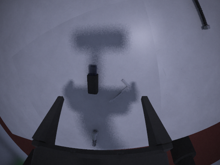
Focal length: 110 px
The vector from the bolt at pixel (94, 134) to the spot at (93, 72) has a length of 140 millimetres.
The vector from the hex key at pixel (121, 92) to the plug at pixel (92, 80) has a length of 52 millimetres.
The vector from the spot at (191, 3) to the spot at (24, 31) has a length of 314 millimetres.
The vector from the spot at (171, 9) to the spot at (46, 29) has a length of 207 millimetres.
